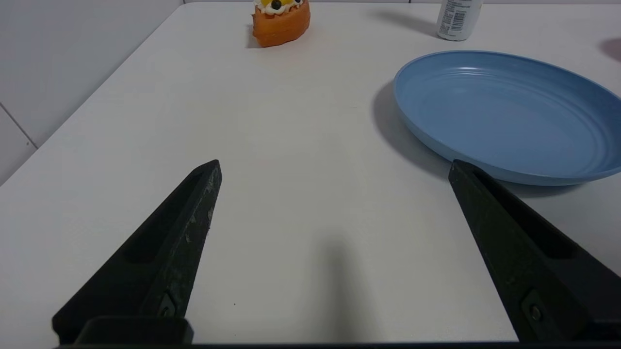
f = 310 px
- Work out how far the spot at pixel [519, 134] is from the camera's viewpoint. [mm]
= 322
- Quick one: depth of the spot at pixel [169, 127]? [mm]
= 348
- At what distance from the camera does the spot at pixel [604, 113] appear? [mm]
= 320
- How far is the spot at pixel [193, 293] from me, looking through this camera? [mm]
= 218
- Estimate how far from the lens the spot at pixel [34, 217] is. [mm]
= 266
- In three-dimensional space, how far apart are the spot at pixel [577, 35] and the spot at pixel [169, 127]? [mm]
= 629
